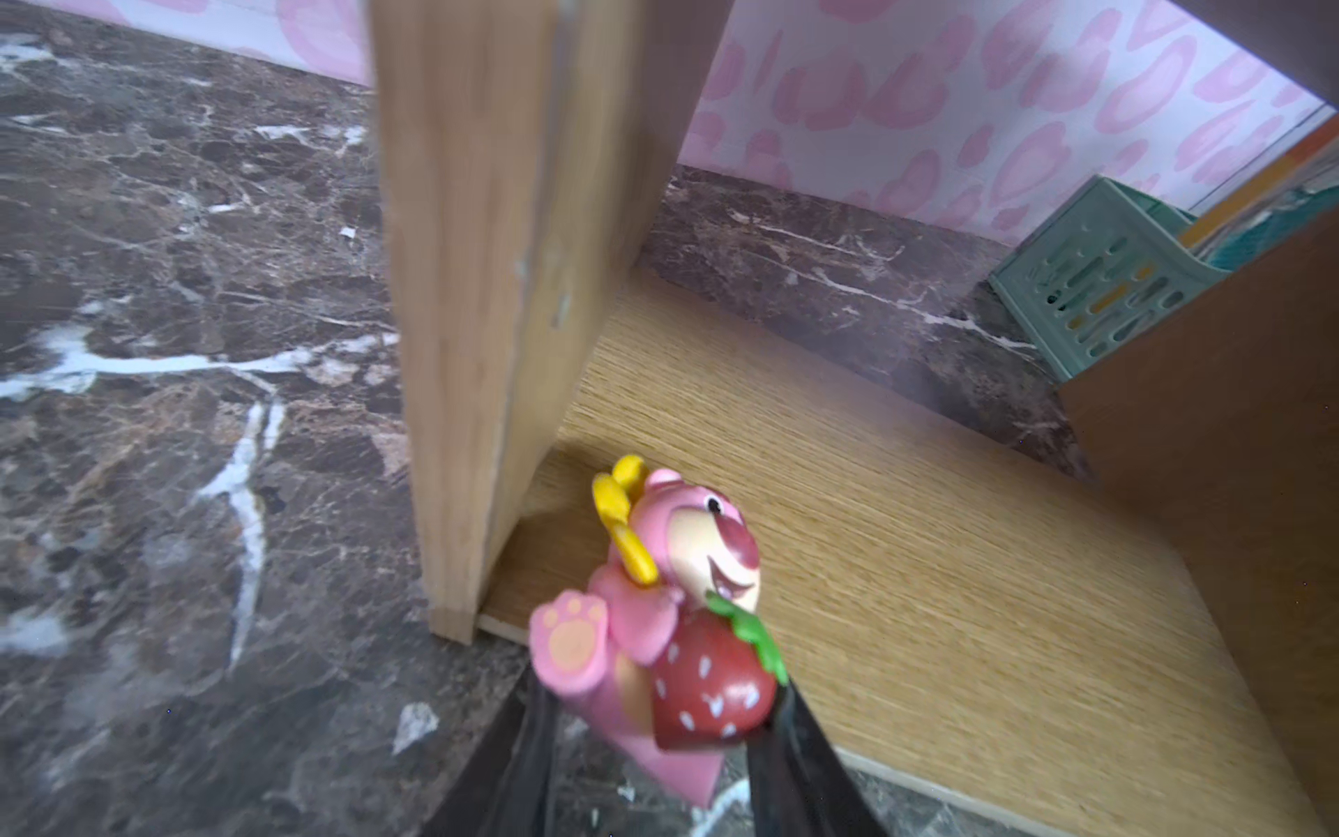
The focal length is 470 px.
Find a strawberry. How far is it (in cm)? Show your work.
Location: (713, 684)
Edge pixels: (651, 675), (783, 669)
Size in the image = √((783 - 651)² + (675 - 669)²) = 132 px
Real size ≈ 2.2 cm
Depth = focal length · real size / size in the image = 470 · 2.2 / 132 = 7.8 cm
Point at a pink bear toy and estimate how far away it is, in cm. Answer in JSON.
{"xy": [602, 632], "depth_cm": 8.3}
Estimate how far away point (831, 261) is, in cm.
32.0
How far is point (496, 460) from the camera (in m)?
0.07
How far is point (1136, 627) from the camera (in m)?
0.19
